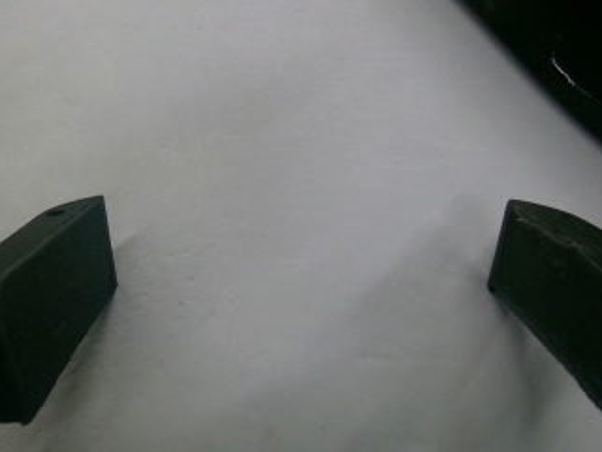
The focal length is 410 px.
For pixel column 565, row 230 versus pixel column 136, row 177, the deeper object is pixel column 136, row 177.
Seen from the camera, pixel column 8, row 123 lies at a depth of 0.112 metres.
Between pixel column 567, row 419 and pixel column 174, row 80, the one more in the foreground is pixel column 567, row 419.
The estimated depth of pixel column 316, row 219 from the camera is 0.106 metres.
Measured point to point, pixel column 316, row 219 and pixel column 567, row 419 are 0.070 metres apart.
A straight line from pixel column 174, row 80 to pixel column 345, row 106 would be 0.053 metres long.
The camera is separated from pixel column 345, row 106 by 0.123 metres.
